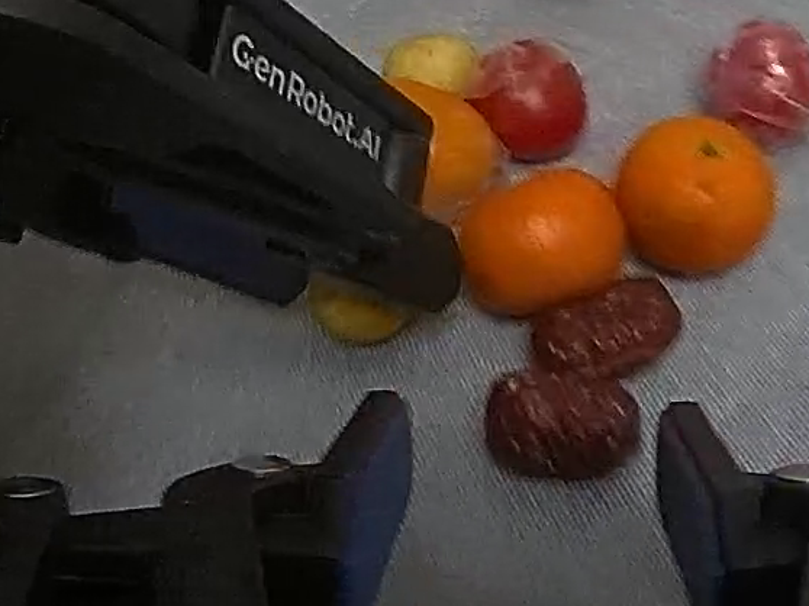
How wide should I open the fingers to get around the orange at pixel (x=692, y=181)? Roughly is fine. About 4 cm.
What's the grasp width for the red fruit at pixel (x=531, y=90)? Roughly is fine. About 3 cm.
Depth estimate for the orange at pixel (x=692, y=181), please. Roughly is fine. About 24 cm.
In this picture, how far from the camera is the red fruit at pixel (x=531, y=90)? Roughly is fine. About 28 cm.
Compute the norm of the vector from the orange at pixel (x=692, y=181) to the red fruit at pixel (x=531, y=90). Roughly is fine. About 6 cm.
